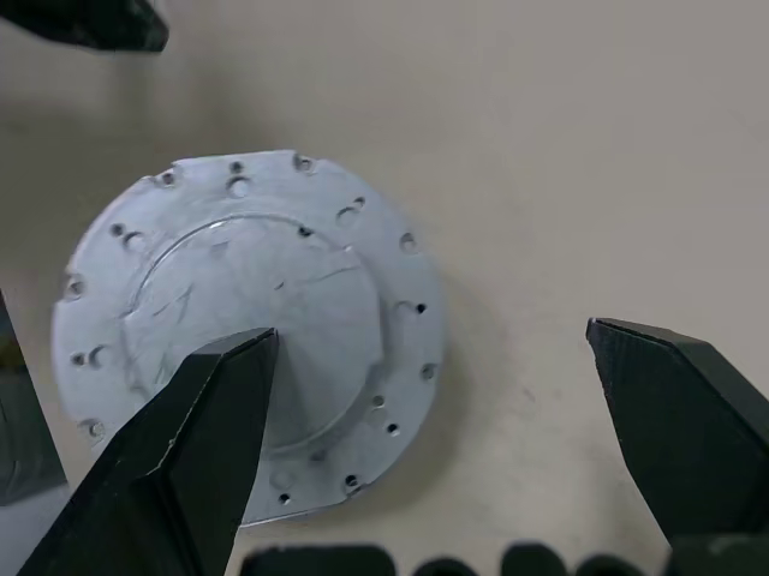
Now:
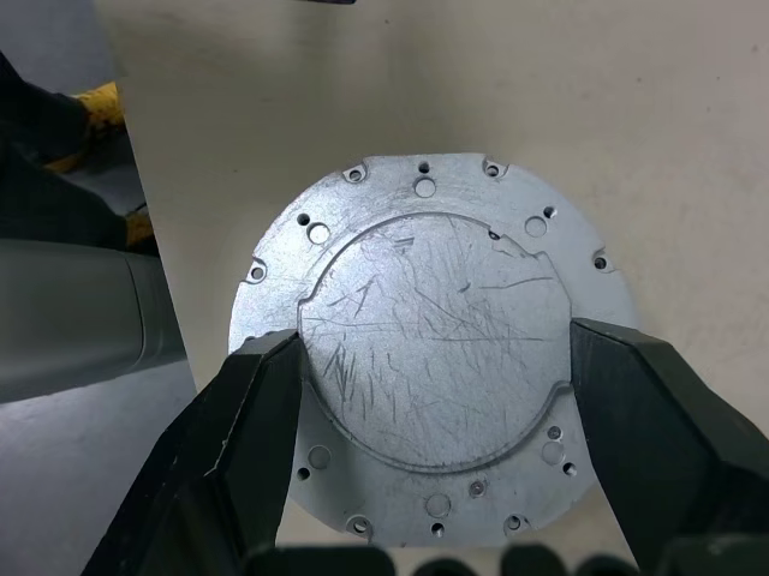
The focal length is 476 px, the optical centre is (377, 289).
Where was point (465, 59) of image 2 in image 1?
[287, 140]
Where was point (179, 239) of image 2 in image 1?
[31, 318]
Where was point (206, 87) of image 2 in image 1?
[55, 181]
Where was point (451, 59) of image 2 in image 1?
[275, 141]
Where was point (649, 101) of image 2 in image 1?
[436, 158]
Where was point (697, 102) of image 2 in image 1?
[471, 156]
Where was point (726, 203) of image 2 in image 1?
[507, 226]
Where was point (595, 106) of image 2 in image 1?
[395, 165]
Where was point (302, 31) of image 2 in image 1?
[144, 130]
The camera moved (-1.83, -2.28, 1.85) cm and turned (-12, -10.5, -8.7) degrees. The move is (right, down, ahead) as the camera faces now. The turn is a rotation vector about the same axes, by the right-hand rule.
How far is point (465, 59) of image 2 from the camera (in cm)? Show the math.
In image 1: (287, 140)
Lens distortion: small
Without the rotation = (287, 140) rotated by (12, 10.5, 8.7) degrees = (404, 18)
Shift in x = 404 − 465 = -61 px
Pixels from centre = 404 − 377 = 27 px
Depth = (focal length × move right − pixels from centre × move ahead) ÷ shift = (476 × (-1.83) − 27 × 1.85) ÷ (-61) = (-871.08 − 49.95) ÷ (-61) = -921.03 ÷ (-61) = 15.1 cm
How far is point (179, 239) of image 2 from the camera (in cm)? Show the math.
In image 1: (31, 318)
Lens distortion: small
Without the rotation = (31, 318) rotated by (12, 10.5, 8.7) degrees = (152, 178)
Shift in y = 178 − 239 = -61 px
Pixels from centre = 178 − 289 = -111 px
Depth = (focal length × move down − pixels from centre × move ahead) ÷ shift = (476 × (-2.28) − (-111) × 1.85) ÷ (-61) = (-1085.28 − (-205.35)) ÷ (-61) = -879.93 ÷ (-61) = 14.4 cm
